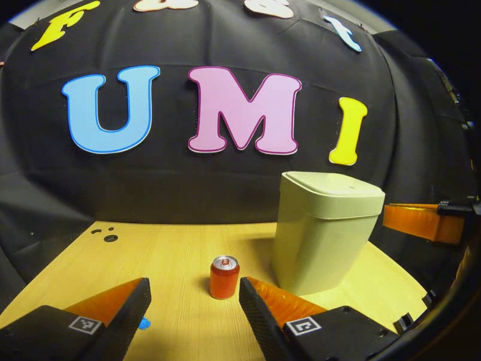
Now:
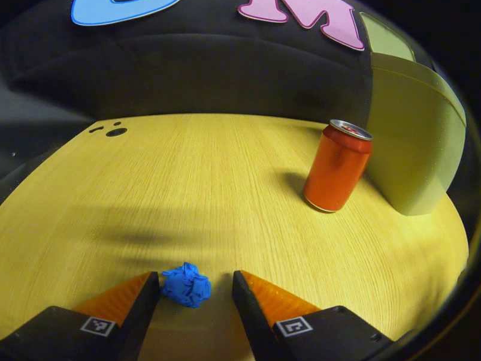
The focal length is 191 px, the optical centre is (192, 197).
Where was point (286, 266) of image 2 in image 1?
[183, 321]
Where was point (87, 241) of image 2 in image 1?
hidden
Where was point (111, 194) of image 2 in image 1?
[108, 283]
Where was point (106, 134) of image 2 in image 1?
[104, 238]
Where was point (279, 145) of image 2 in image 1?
[211, 251]
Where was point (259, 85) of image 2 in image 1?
[205, 204]
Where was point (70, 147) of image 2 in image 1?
[79, 242]
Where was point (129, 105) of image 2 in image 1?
[118, 212]
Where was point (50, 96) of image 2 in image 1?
[62, 197]
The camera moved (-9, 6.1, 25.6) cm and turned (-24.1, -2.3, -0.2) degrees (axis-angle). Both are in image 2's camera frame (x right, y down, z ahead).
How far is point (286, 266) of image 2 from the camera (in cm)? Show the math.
In image 1: (183, 321)
Lens distortion: too large to triangulate
Depth by eye: about 15.4 cm
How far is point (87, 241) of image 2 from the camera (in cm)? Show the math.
In image 1: hidden, so can't triangulate
Depth by eye: about 18.1 cm
